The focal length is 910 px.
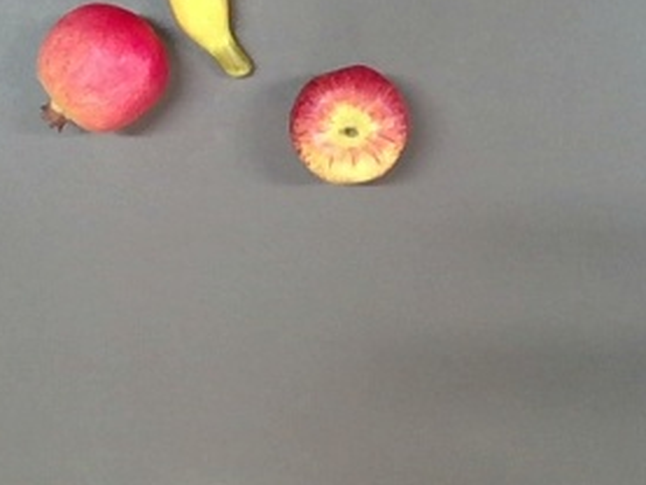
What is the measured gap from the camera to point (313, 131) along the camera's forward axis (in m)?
0.551

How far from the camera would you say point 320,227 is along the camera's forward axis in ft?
2.035

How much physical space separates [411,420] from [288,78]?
25.4cm

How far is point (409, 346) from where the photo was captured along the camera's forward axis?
633 mm

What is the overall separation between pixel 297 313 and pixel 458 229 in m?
0.125

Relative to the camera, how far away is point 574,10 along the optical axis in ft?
1.948

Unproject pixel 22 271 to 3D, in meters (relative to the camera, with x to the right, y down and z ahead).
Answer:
(-0.212, 0.021, 0.628)

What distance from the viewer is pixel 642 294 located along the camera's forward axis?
623mm

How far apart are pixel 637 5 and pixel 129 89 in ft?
1.082

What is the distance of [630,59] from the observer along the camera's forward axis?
59.8 centimetres

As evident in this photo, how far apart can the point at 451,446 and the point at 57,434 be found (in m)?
0.284

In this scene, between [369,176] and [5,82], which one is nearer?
[369,176]

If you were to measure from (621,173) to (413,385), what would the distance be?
0.660ft

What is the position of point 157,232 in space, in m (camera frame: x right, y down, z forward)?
(-0.115, -0.007, 0.622)

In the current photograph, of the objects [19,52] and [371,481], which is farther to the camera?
[371,481]

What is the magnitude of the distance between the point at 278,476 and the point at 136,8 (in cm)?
34.2

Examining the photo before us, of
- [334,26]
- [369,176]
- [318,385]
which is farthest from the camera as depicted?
[318,385]

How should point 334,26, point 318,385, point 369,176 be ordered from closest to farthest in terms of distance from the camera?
point 369,176, point 334,26, point 318,385

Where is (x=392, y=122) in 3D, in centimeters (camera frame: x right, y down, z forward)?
(4.2, -7.2, 55.1)

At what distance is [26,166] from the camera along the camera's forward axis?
2.021ft

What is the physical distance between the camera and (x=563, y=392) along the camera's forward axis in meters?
0.635

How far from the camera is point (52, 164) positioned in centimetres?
61.6

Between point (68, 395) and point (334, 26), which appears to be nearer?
point (334, 26)
